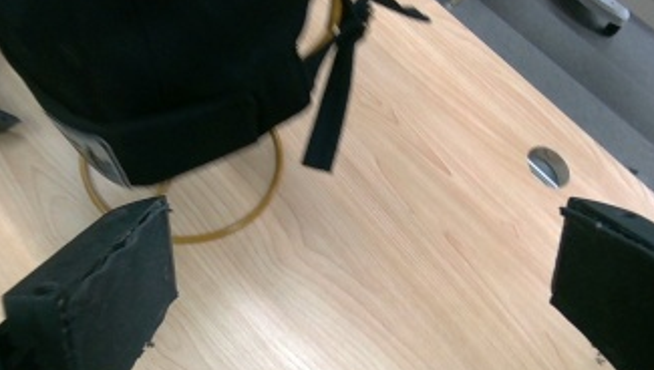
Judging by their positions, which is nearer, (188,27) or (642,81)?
(188,27)

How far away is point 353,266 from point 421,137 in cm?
15.5

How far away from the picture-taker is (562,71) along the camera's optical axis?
5.035 ft

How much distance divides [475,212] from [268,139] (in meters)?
0.201

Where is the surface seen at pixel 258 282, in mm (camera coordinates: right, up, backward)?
(-51, -73, -325)

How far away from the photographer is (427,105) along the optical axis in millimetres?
453

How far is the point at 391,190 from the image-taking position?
0.393 meters

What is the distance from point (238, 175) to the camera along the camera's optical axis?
1.188ft

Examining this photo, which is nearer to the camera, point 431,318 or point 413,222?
point 431,318

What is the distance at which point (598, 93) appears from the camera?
153.0 cm

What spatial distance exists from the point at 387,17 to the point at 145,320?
49.0 cm

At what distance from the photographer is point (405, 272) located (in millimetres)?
358

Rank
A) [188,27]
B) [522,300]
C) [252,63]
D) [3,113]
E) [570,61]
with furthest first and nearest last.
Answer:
[570,61] → [522,300] → [3,113] → [252,63] → [188,27]

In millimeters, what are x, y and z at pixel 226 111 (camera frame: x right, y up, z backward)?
(-40, 29, -175)

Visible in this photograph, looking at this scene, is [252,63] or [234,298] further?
[234,298]

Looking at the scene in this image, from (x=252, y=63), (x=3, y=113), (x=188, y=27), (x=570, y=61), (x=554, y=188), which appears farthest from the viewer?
(x=570, y=61)

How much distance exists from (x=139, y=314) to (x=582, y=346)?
0.396 m

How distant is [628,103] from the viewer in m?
1.545

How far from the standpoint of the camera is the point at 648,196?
18.53 inches

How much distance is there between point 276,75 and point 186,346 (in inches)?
8.06

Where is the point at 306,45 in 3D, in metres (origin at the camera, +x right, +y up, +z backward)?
(-0.021, 0.143, -0.449)

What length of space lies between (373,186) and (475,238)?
0.338 ft

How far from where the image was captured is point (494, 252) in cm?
38.8
